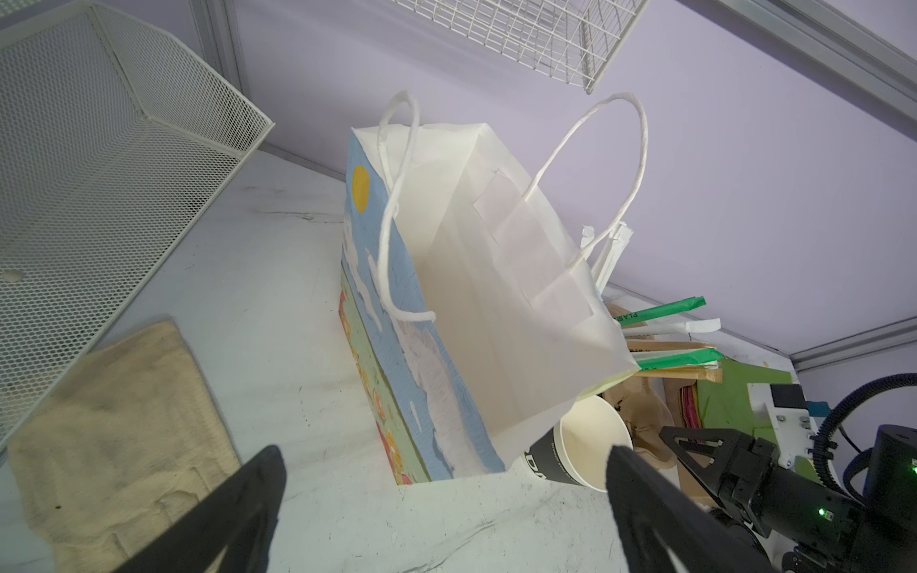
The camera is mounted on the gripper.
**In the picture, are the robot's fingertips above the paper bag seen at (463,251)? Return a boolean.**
False.

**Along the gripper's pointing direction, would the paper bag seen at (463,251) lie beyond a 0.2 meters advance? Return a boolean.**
true

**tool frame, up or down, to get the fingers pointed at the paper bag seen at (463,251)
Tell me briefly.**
The gripper should go down.

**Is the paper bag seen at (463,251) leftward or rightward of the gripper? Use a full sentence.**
Horizontally, the paper bag seen at (463,251) is offset from the gripper to the right.

